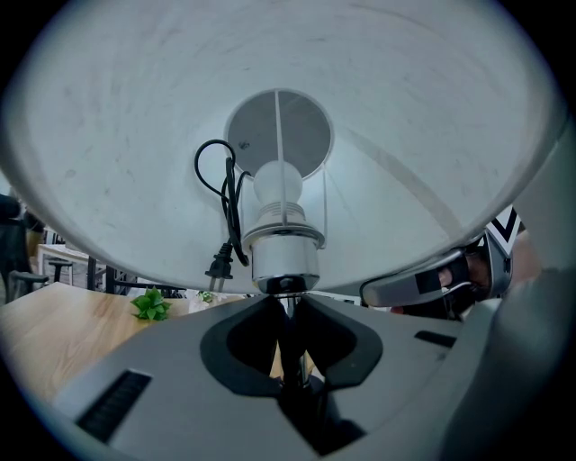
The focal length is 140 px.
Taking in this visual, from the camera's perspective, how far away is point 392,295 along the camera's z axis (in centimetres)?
9.8

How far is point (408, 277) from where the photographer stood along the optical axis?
87 millimetres

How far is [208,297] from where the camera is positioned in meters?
0.522

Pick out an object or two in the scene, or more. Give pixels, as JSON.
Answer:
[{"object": "black plug cord", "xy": [220, 262]}, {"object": "round bulb", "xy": [277, 185]}, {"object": "chrome socket", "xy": [284, 260]}, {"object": "thin metal stem", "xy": [286, 311]}]

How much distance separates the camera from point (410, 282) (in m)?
0.086
